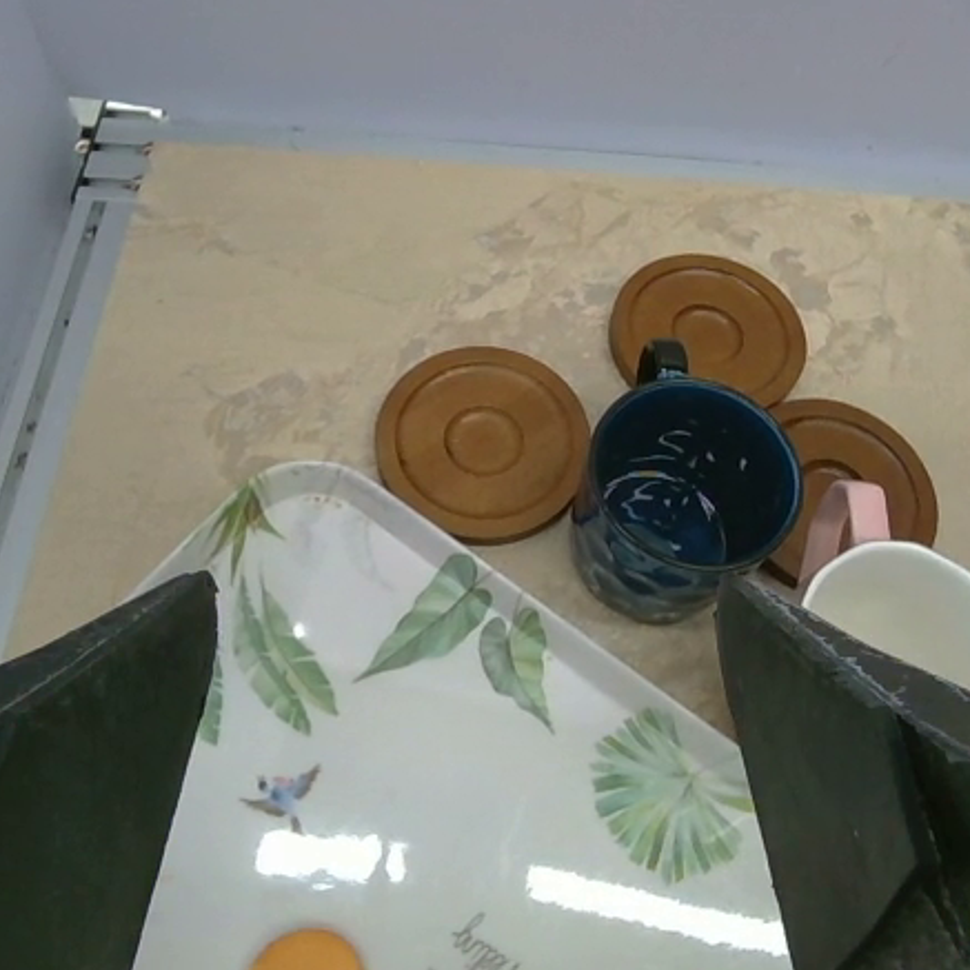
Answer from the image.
> Hit the navy cup sideways toward the farthest side edge of the frame. Which way is that, left or right?
left
> Which edge of the image, right or left, is the navy cup closer to than the gripper is?
right
